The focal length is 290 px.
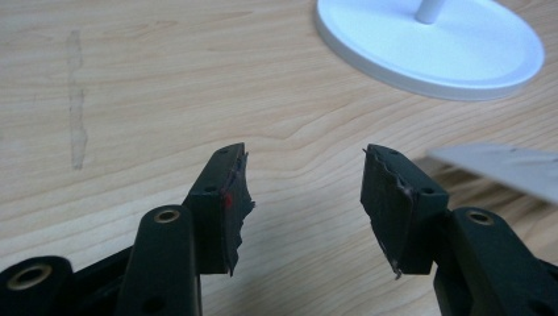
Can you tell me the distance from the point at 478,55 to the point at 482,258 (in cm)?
24.9

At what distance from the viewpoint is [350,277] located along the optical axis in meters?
0.13

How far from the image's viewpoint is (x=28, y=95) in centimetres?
18.7

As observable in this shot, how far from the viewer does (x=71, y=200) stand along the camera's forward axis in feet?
0.48

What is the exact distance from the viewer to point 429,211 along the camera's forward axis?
0.07 meters

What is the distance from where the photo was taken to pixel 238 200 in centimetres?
9.0

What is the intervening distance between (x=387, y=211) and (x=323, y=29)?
20.9 centimetres

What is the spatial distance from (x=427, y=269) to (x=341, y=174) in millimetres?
91

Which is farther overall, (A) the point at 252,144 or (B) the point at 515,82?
(B) the point at 515,82

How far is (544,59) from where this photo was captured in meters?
0.26

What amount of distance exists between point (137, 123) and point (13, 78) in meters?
0.10

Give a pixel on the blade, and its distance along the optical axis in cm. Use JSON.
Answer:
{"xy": [506, 170], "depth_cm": 17.5}

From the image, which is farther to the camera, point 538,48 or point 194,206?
point 538,48

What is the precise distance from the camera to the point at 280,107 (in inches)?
7.79

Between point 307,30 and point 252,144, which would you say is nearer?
point 252,144

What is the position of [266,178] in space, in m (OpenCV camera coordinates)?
(-0.006, 0.012, 0.162)

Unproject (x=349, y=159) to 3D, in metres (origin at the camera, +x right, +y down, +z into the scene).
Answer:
(0.044, 0.001, 0.174)

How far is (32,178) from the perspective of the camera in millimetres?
151
